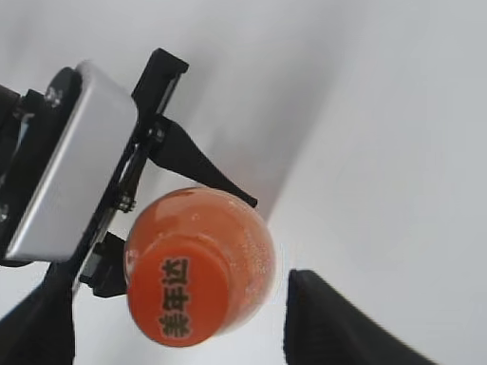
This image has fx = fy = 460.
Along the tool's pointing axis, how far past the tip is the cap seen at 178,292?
0.6 cm
